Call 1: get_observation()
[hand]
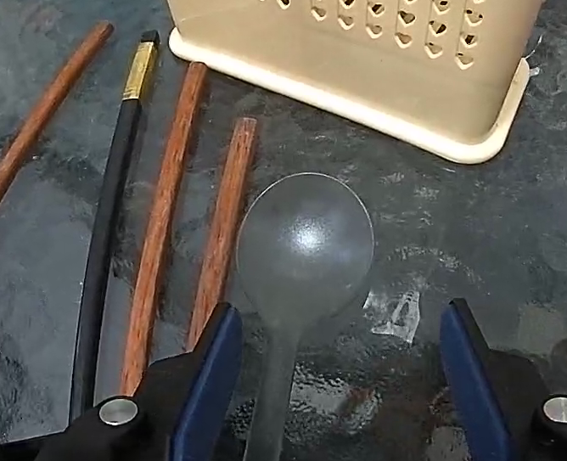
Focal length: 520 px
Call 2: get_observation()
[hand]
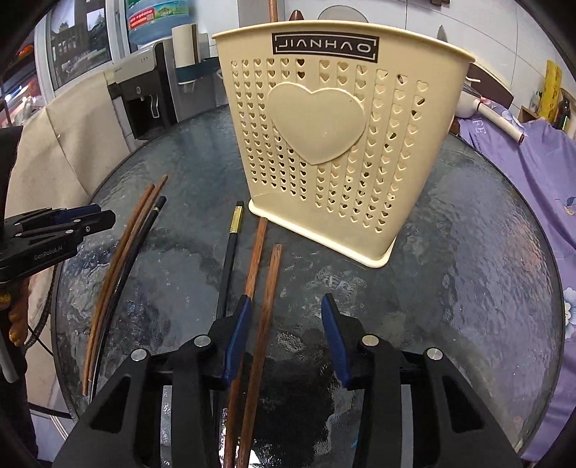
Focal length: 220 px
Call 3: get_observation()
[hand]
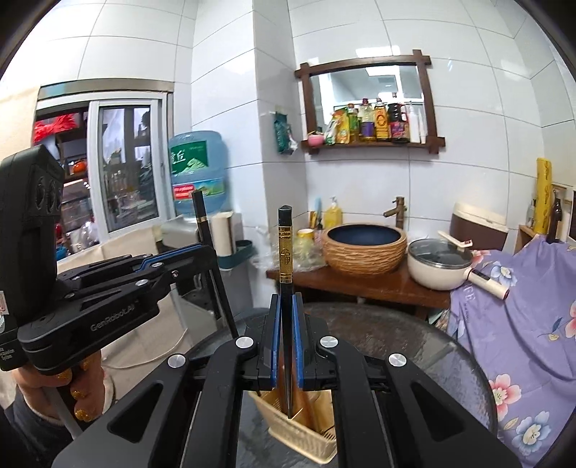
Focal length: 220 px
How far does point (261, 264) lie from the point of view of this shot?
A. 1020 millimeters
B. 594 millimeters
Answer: A.
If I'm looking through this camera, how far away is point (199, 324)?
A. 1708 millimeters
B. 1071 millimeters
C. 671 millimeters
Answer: B.
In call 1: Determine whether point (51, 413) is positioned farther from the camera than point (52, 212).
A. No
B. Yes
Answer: A.
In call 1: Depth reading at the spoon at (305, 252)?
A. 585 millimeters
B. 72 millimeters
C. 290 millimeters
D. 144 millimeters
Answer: D.
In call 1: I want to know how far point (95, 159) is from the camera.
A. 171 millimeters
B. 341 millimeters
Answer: A.
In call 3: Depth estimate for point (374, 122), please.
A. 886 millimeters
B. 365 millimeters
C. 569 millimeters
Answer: A.
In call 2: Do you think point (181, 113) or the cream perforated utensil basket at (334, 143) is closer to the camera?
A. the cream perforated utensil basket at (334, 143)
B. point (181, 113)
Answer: A.
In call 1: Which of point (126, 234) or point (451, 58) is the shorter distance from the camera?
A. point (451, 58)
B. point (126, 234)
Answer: A.
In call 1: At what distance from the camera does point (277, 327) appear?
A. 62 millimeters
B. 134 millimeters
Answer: B.
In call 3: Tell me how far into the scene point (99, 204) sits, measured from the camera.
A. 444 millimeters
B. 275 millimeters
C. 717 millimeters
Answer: C.
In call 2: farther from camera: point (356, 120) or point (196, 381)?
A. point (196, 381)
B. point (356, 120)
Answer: B.
